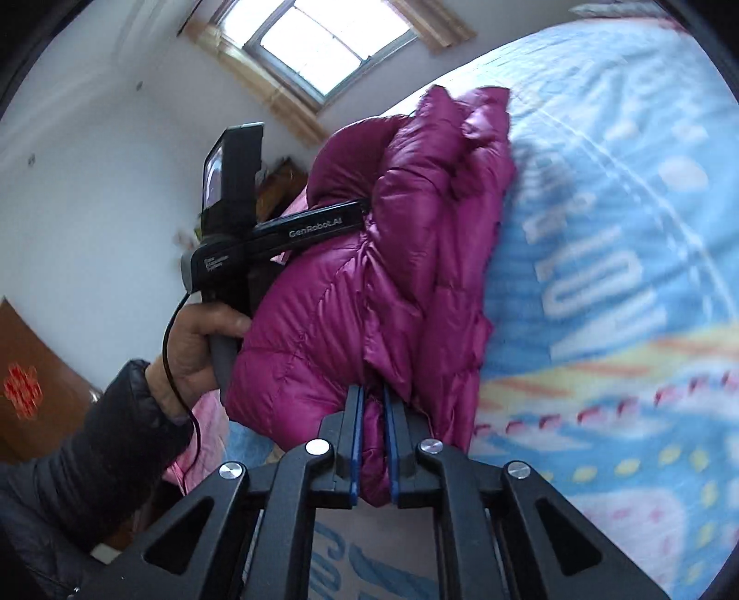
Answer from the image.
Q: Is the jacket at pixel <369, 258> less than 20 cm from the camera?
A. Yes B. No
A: A
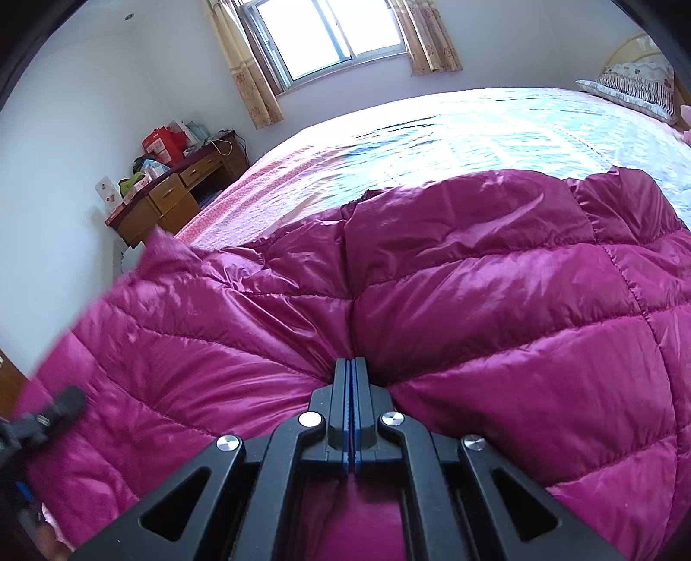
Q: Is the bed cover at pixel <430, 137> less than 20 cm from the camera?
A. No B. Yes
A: A
